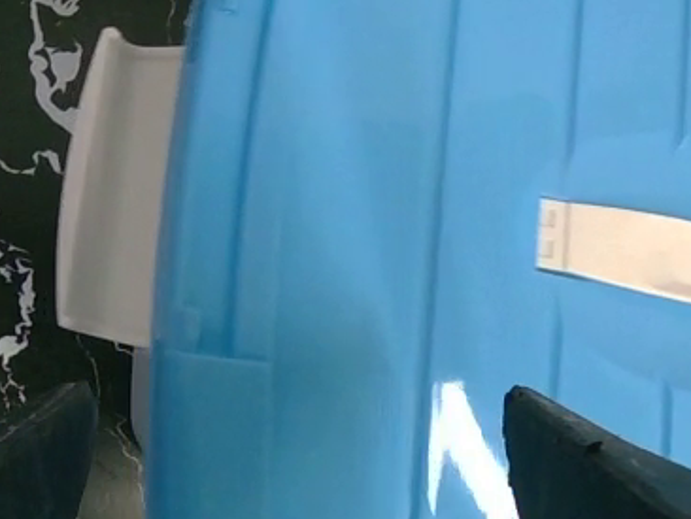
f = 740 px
### Which half of the frame is the better place to drop a tool that must not touch the white latch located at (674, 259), right or left?
left

### Suppose you trimmed away the right half of the picture. Would most of the white latch remain?
no

